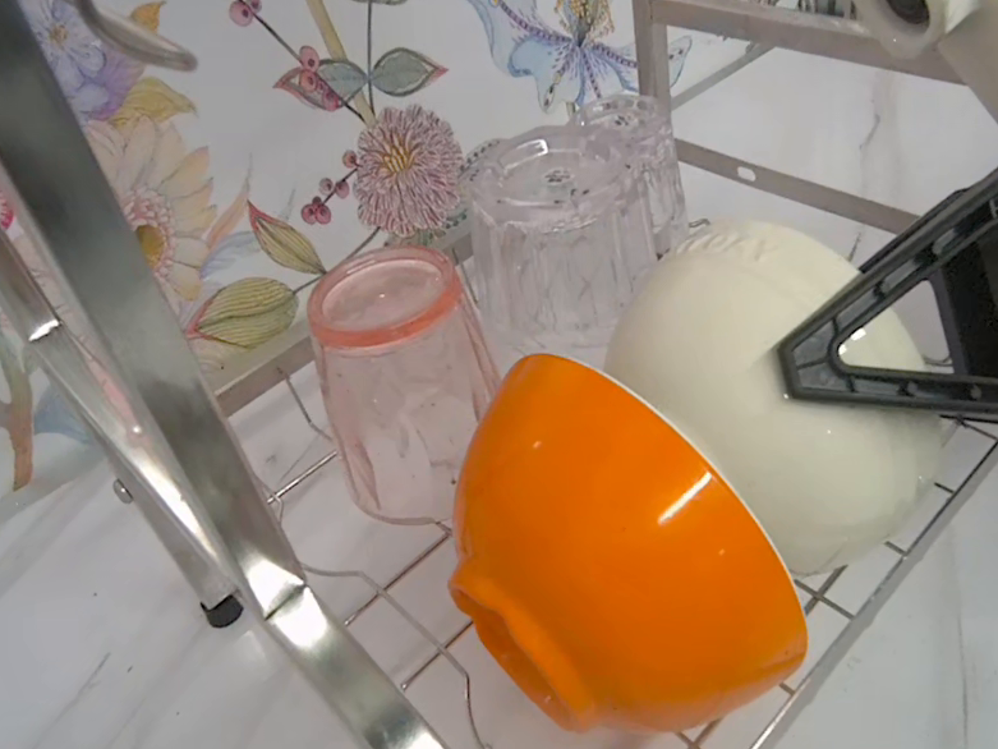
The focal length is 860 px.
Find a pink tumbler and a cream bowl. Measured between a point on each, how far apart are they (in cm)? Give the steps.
Pink tumbler: pixel (399, 385), depth ≈ 30.4 cm
Cream bowl: pixel (720, 301), depth ≈ 25.0 cm
Gap across the image ≈ 10.5 cm
Depth gap = 30.4 − 25.0 = 5.4 cm
Total distance = √(gap across the image² + depth gap²) = √(10.5² + 5.4²) = 11.8 cm
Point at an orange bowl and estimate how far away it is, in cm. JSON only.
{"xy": [619, 540], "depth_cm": 21.0}
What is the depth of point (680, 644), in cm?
21.2
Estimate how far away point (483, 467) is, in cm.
23.8
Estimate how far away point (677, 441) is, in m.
0.210
